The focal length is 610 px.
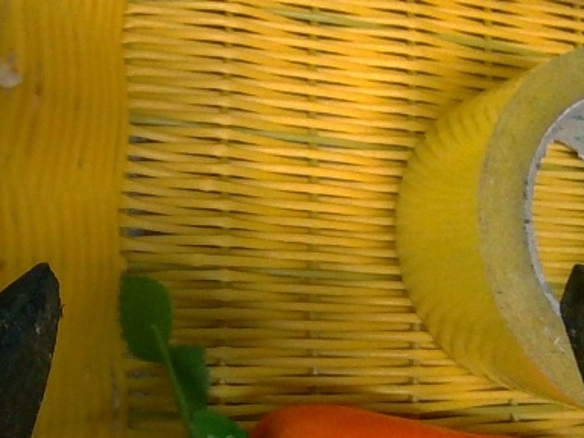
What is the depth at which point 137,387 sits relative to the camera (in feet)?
0.584

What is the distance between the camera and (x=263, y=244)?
0.199m

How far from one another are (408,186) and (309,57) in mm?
56

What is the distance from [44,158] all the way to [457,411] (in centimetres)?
15.8

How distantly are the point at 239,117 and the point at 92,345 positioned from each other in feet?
0.282

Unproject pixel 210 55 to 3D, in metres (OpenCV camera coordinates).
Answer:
(-0.027, -0.055, 0.198)

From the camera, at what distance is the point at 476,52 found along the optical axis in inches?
9.10

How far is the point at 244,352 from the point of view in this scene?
19.2cm

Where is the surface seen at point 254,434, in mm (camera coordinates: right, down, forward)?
(-11, 61, 175)

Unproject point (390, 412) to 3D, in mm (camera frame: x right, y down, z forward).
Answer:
(32, 63, 206)

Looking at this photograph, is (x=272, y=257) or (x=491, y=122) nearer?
(x=491, y=122)

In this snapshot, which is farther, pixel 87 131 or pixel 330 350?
pixel 330 350

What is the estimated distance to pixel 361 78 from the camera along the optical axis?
0.217 m

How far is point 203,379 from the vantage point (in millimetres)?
181

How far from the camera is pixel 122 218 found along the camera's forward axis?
182 millimetres

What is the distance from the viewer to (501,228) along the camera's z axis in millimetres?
168

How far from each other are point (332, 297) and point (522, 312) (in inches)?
2.43

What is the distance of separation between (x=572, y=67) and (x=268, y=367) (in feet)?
0.423

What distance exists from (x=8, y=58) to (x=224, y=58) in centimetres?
8.5

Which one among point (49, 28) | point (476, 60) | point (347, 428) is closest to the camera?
point (49, 28)

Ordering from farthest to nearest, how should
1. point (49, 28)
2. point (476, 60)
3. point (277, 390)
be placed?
point (476, 60), point (277, 390), point (49, 28)

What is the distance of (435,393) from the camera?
0.699 ft

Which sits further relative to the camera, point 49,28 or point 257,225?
point 257,225
